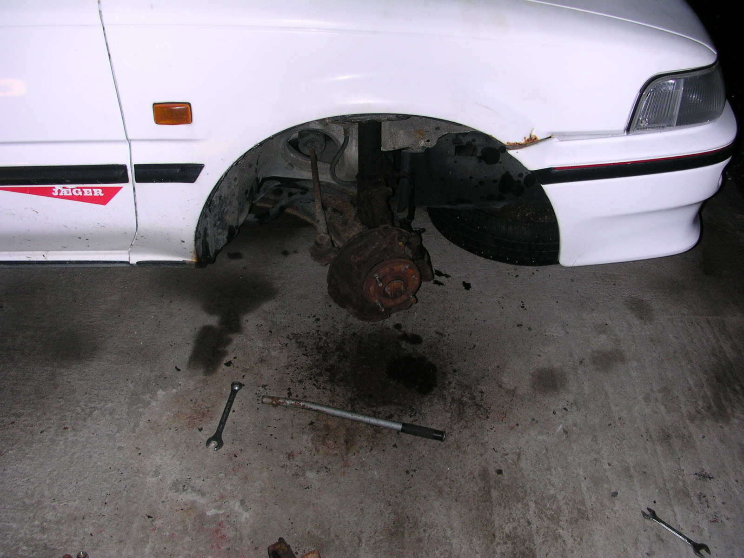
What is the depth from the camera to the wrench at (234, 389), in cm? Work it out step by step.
Edge pixels: (241, 382), (212, 449)
Actual size parallel to the image plane: about 16.6 cm
Apparent size = sqrt((241 - 212)^2 + (449 - 382)^2) = 73 px
Focal length: about 800 px
Distance from the camera = focal length * actual size / apparent size = 800 * 16.6 / 73 = 181.9 cm
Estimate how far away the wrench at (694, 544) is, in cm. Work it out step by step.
Edge pixels: (642, 510), (708, 554)
Actual size parallel to the image plane: about 15.7 cm
Apparent size = sqrt((708 - 642)^2 + (554 - 510)^2) = 79 px
Distance from the camera = focal length * actual size / apparent size = 800 * 15.7 / 79 = 159.0 cm
